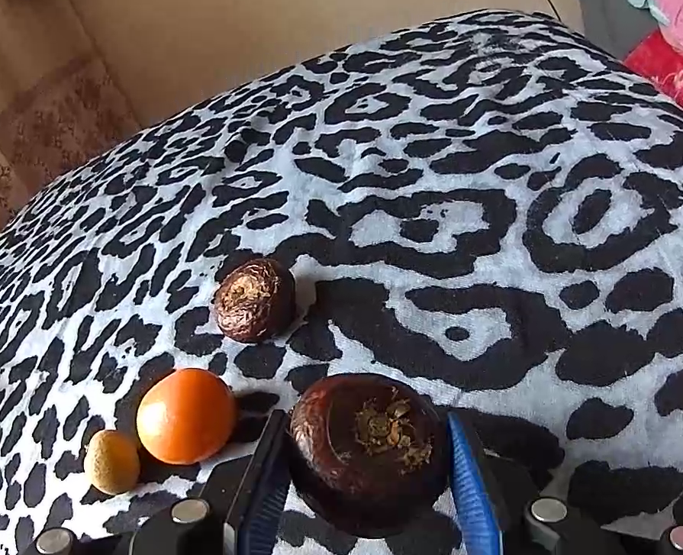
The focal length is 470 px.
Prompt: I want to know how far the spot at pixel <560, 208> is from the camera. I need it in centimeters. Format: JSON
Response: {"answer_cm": 19.7}

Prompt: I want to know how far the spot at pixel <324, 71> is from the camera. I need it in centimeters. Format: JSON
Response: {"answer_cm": 44.0}

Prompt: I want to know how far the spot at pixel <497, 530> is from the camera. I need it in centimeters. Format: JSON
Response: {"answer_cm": 7.1}

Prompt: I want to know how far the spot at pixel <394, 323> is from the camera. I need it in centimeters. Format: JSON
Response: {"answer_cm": 19.0}

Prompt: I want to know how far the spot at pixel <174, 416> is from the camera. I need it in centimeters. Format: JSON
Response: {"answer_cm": 16.2}

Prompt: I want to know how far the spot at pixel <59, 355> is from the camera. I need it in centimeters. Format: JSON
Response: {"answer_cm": 27.4}

